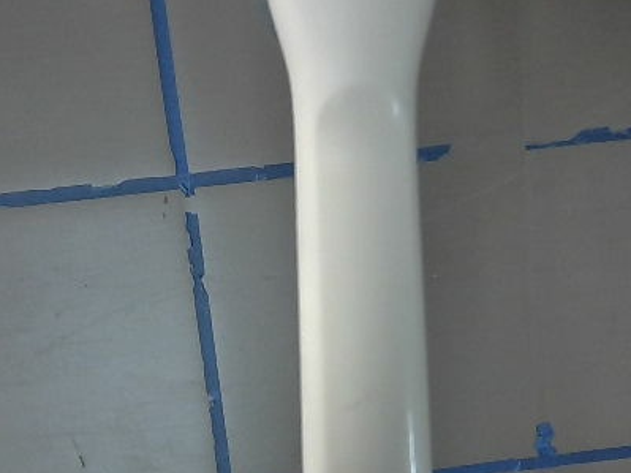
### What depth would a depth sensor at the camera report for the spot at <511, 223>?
52.1cm

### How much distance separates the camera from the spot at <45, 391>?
51.7cm

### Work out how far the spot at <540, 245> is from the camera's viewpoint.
52.4cm

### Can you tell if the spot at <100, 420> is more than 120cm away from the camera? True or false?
False

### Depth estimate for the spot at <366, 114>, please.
14.3cm

